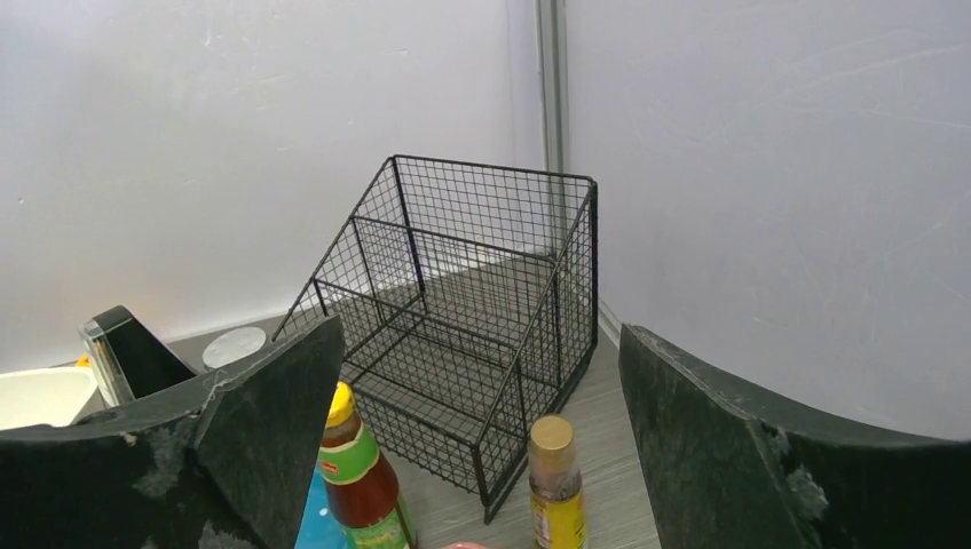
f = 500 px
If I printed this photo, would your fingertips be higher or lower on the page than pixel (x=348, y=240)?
Lower
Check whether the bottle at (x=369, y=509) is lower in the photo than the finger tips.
Yes
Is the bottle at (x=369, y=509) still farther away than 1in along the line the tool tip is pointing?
No
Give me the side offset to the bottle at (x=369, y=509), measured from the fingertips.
82mm left
